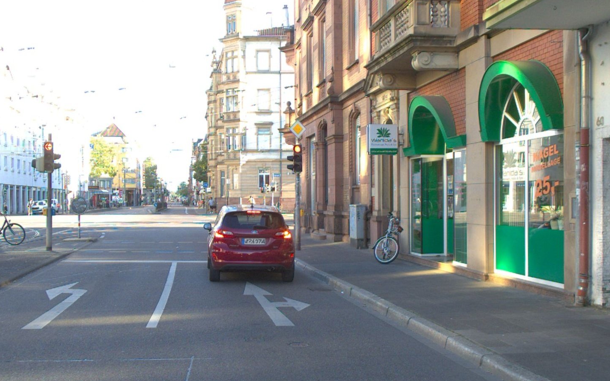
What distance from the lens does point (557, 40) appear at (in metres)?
10.3

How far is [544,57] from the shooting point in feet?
35.6

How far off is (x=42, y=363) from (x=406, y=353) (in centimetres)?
362

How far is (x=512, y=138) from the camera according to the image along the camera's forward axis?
11879 millimetres

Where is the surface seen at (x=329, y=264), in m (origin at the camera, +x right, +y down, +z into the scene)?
(0.58, 1.65, 15.92)

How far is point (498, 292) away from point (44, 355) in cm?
699

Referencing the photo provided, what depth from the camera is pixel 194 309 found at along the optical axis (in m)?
9.72

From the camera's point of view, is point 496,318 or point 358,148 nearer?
point 496,318

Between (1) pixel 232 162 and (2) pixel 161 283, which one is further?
(1) pixel 232 162

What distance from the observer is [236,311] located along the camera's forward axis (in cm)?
957

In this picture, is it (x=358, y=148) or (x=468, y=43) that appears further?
(x=358, y=148)

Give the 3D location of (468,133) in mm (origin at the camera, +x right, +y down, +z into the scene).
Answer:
(3153, -1037, 13279)

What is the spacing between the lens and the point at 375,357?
701 cm

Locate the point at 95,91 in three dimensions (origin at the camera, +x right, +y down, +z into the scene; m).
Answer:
(-8.38, -3.78, 27.04)

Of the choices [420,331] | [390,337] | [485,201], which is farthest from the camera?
[485,201]

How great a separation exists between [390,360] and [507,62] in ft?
19.7

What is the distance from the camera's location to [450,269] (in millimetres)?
14092

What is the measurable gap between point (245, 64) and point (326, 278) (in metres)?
59.8

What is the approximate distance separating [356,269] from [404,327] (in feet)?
20.0

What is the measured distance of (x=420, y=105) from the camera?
1495 centimetres

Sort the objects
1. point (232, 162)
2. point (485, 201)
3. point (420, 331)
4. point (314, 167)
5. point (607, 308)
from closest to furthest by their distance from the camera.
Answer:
point (420, 331), point (607, 308), point (485, 201), point (314, 167), point (232, 162)

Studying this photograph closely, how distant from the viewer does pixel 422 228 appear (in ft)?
54.1

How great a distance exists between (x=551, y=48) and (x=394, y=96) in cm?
732
